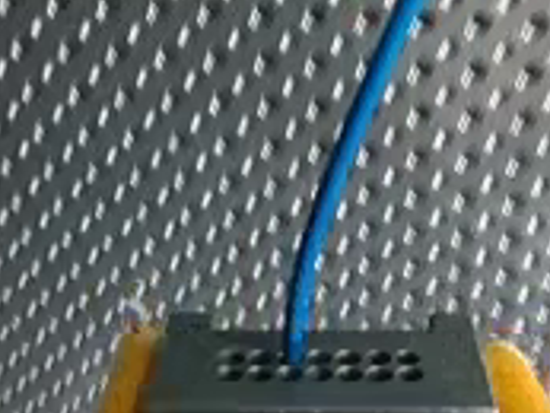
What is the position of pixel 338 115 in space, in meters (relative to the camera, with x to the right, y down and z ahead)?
(0.025, -0.036, 0.381)

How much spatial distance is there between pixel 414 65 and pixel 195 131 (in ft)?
0.315

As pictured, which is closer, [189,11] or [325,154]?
[189,11]

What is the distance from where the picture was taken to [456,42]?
351 millimetres

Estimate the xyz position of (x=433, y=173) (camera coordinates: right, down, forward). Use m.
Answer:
(0.065, -0.014, 0.388)

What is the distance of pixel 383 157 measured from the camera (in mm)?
388

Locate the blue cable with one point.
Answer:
(376, 93)

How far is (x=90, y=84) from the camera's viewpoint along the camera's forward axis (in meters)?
0.395

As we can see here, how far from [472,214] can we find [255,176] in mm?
93

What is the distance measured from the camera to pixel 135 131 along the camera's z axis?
0.408 meters

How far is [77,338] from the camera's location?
49.7cm

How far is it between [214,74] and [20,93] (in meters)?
0.086

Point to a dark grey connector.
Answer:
(319,389)

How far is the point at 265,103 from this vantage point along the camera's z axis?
38.7cm

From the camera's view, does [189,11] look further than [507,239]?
No

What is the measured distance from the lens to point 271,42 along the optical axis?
0.366 meters

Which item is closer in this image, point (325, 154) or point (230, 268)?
point (325, 154)

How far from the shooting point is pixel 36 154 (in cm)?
42.3

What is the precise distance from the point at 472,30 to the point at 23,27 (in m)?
0.174
